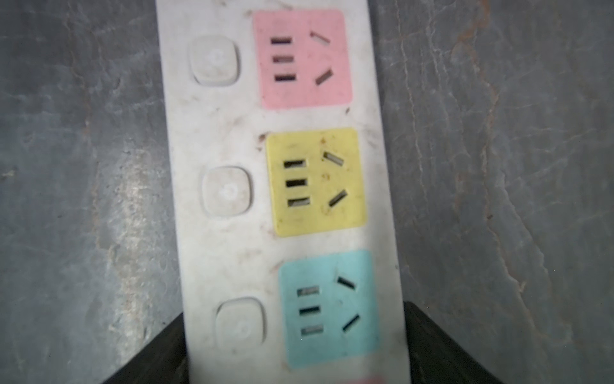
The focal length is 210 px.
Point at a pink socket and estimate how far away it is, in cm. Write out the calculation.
Location: (302, 58)
Opposite edges: (257, 61), (348, 54)
Span in pixels = sqrt((348 - 257)**2 + (61 - 54)**2) = 91 px
True span ~ 3.4 cm
Depth = focal length * true span / span in pixels = 210 * 3.4 / 91 = 7.8 cm
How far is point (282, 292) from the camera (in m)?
0.071
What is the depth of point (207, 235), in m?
0.069
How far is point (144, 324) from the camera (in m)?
0.095
